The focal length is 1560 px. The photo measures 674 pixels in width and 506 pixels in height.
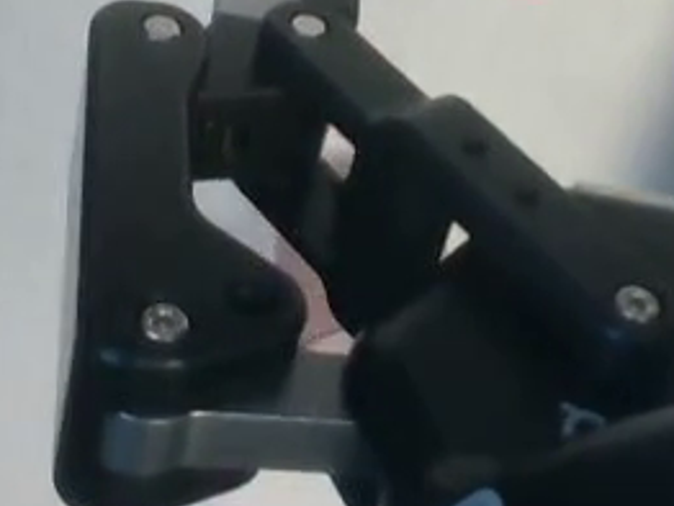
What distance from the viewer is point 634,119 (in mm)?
585

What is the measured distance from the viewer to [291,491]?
2.391ft

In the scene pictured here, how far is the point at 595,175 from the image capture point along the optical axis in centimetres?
60.2

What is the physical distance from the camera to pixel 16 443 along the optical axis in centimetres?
70.4

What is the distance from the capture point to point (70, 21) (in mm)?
553

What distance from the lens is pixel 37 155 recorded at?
1.944 feet

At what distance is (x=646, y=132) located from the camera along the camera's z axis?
0.59 m

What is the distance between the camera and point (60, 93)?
22.57 inches

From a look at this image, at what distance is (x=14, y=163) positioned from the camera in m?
0.59
